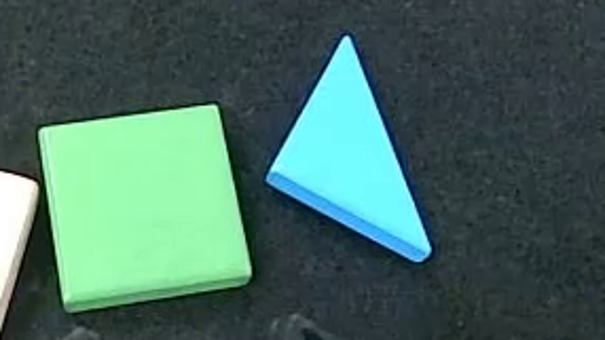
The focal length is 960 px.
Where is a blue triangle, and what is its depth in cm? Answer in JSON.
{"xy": [337, 165], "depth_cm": 18.5}
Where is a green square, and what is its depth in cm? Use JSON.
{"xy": [144, 216], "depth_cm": 17.9}
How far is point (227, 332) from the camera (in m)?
0.182
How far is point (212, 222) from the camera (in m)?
0.180
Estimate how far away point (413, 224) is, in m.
0.183
